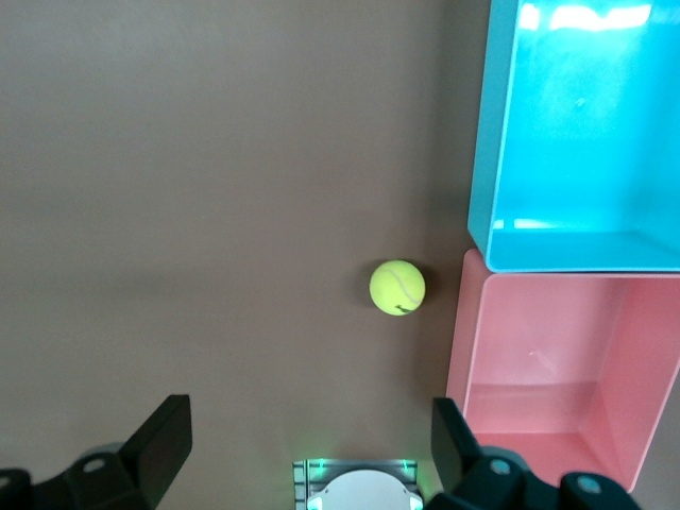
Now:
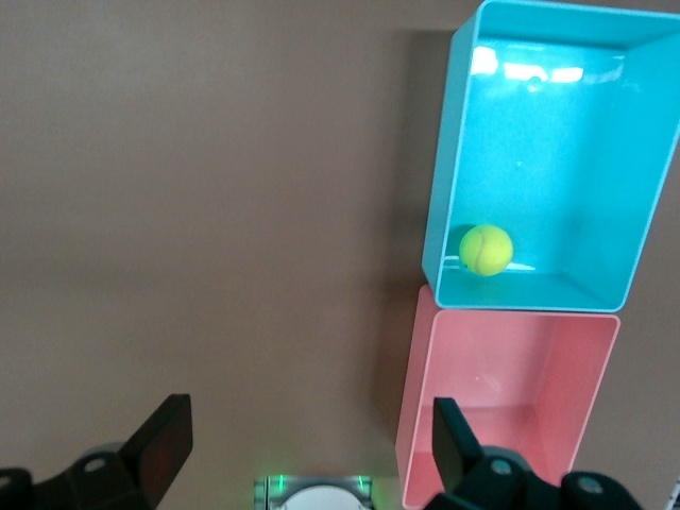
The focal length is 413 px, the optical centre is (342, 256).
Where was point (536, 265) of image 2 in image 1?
[602, 222]
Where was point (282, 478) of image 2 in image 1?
[321, 461]
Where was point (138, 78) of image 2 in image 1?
[145, 30]
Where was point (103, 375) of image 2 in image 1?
[133, 356]
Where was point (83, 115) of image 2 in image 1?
[91, 77]
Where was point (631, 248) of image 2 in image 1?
out of view
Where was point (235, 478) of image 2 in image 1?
[273, 460]
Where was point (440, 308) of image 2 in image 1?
[491, 273]
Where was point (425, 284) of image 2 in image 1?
[472, 248]
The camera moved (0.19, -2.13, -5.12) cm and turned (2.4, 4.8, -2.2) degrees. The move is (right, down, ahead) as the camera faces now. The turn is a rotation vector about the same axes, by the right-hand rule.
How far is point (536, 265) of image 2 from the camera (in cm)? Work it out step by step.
In image 1: (602, 222)
Lens distortion: small
Corrected for the turn = (602, 222) rotated by (-2.4, -4.8, 2.2) degrees = (556, 249)
Disparity in x = 556 - 536 = 20 px
Pixels from centre = 556 - 342 = 214 px
Depth = (focal length * move right - pixels from centre * move ahead) / disparity = (413 * 0.19 - 214 * (-5.12)) / 20 = (78.47 - (-1095.68)) / 20 = 1174.15 / 20 = 58.7 cm
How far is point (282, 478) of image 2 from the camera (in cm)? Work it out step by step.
In image 1: (321, 461)
Lens distortion: small
Corrected for the turn = (321, 461) rotated by (-2.4, -4.8, 2.2) degrees = (277, 483)
Disparity in x = 277 - 282 = -5 px, too small to triangulate
Depth ~ 67.6 cm
